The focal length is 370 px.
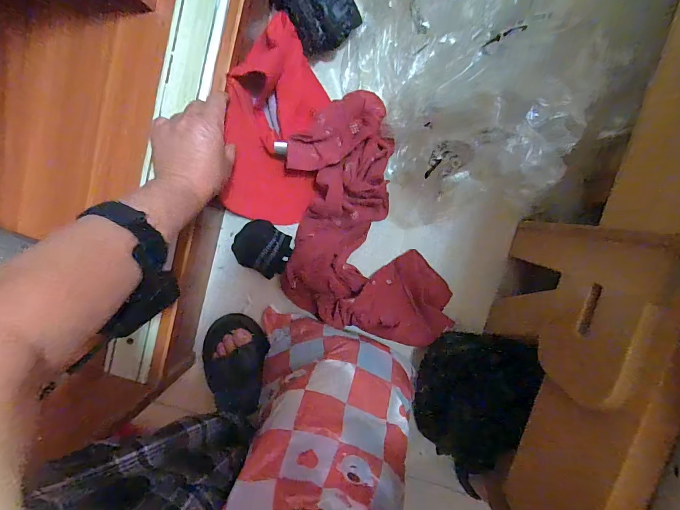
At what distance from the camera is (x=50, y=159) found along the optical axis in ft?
1.504

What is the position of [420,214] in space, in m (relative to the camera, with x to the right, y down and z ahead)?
(0.118, -0.059, 0.540)

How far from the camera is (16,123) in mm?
453

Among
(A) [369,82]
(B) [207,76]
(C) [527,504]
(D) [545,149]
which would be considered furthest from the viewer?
(A) [369,82]

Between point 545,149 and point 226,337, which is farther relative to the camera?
point 226,337

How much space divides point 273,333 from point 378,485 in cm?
25.1

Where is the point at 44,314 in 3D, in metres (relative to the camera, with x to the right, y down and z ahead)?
(-0.163, 0.033, 0.204)

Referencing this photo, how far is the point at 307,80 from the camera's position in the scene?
1.641ft

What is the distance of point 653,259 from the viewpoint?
28.3 cm

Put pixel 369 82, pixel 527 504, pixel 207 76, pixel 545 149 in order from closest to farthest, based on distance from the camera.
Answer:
pixel 545 149 → pixel 527 504 → pixel 207 76 → pixel 369 82

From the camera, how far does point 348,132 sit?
1.620ft

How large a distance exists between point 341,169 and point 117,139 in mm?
281

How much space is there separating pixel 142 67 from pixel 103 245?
306mm

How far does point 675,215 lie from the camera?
0.914ft

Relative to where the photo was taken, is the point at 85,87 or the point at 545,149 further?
the point at 85,87

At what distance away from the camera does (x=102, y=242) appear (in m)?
0.249

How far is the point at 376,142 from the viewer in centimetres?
46.8

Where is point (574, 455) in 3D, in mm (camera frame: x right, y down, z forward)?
(200, 171, 315)

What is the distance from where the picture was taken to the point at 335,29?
471 mm

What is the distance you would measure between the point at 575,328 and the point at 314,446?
0.907 feet

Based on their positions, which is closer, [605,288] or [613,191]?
[605,288]

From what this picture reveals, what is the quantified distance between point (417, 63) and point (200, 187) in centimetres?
34.2

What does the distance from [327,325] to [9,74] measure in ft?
1.637
